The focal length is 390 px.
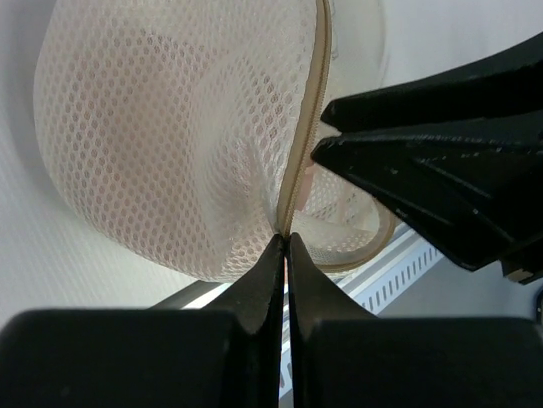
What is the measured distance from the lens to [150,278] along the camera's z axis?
0.255m

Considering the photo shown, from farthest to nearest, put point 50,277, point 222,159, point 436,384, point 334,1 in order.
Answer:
point 334,1 → point 50,277 → point 222,159 → point 436,384

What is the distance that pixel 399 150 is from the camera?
13.8 centimetres

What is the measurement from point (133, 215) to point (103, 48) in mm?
76

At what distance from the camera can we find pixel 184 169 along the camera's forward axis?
17.4cm

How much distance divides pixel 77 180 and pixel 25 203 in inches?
1.67

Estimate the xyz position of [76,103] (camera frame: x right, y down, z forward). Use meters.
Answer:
(-0.089, -0.046, 0.181)

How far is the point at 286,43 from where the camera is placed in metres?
0.140

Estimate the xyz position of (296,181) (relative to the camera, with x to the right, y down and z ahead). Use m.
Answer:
(0.009, -0.008, 0.139)

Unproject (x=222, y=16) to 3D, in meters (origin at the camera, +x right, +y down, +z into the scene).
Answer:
(-0.020, -0.078, 0.160)

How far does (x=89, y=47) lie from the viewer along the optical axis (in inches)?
6.90

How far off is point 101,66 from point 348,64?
21.4cm

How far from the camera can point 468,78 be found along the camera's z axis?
0.143 metres

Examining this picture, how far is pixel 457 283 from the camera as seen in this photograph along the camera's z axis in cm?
51.0

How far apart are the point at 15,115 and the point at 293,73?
147 mm

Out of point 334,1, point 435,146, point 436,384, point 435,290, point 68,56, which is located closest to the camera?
point 436,384

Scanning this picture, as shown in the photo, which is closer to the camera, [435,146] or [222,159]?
[435,146]

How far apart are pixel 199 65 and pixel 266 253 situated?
0.093 metres

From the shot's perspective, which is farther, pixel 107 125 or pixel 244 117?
pixel 107 125

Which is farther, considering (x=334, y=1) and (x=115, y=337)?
(x=334, y=1)

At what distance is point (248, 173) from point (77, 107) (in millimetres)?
94

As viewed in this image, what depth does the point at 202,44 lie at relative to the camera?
16.6 cm

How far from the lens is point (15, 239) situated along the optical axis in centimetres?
20.6
